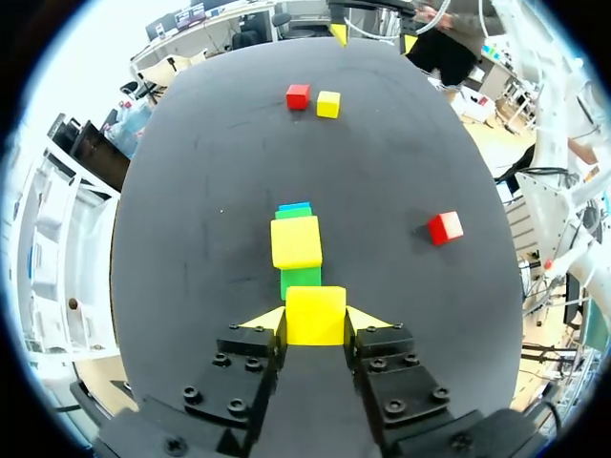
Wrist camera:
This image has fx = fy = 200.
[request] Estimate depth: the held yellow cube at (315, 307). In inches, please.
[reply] 4.0
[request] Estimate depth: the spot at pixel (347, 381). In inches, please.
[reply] 6.8
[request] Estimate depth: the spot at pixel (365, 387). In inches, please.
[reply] 2.1
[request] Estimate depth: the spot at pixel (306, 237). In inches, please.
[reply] 5.0
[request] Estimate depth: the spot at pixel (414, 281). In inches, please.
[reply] 8.1
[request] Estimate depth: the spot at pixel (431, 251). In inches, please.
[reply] 8.4
